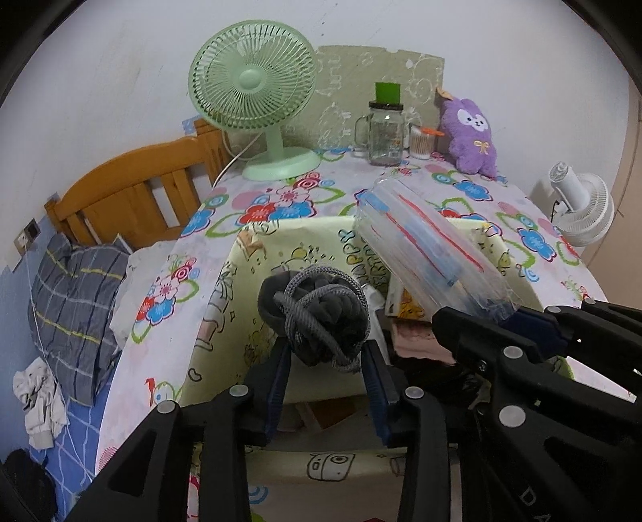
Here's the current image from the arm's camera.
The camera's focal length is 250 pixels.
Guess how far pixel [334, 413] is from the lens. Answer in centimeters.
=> Close to 13.7 cm.
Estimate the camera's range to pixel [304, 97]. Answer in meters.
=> Roughly 0.336 m from the viewpoint.
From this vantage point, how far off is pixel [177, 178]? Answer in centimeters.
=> 57.3 cm or so.
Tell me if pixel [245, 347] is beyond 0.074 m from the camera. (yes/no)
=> Yes.
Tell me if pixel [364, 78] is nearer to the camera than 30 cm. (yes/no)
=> No.
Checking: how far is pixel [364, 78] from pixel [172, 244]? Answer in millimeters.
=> About 593 mm.
